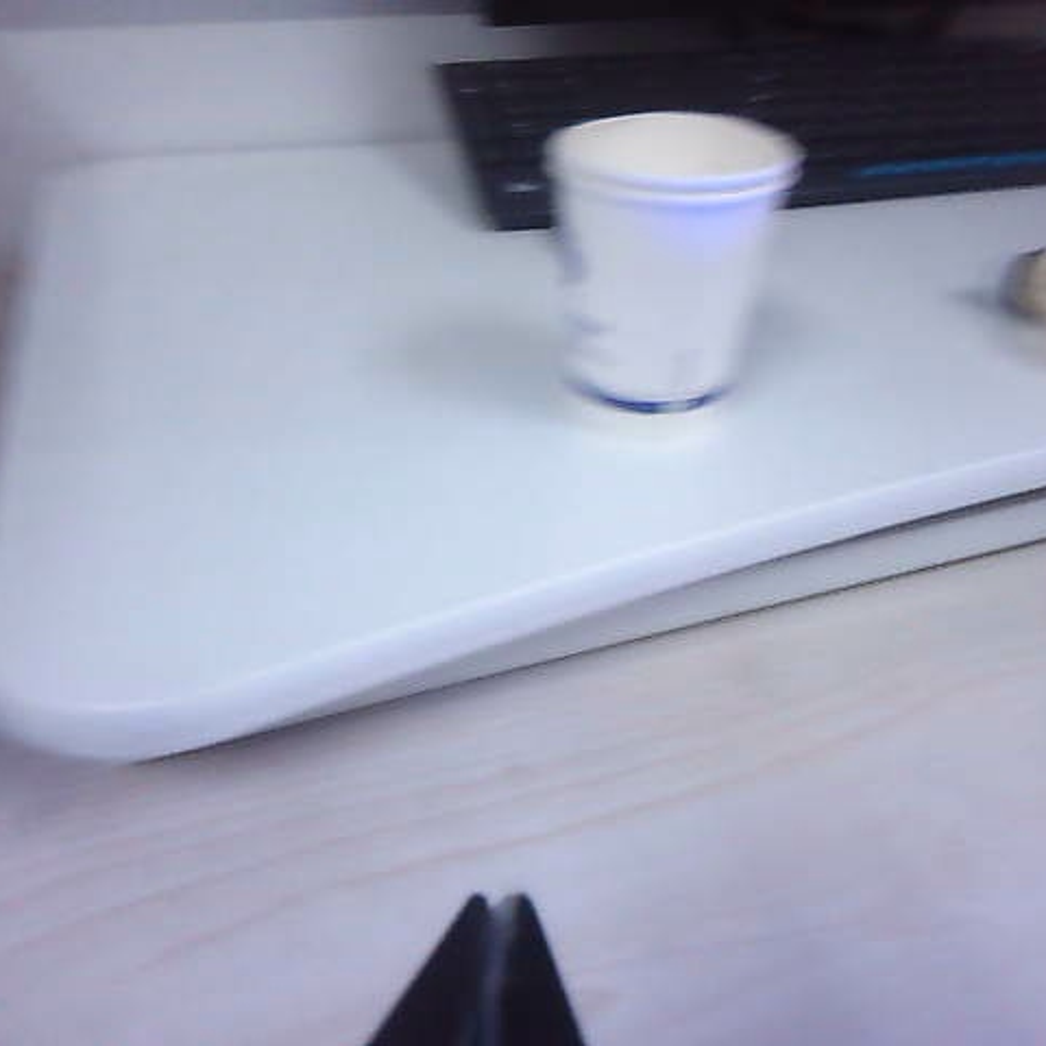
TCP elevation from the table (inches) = 3.6
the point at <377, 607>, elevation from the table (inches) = 0.0
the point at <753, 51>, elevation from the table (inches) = 2.1
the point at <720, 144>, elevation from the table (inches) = 3.5
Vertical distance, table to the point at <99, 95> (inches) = 1.3
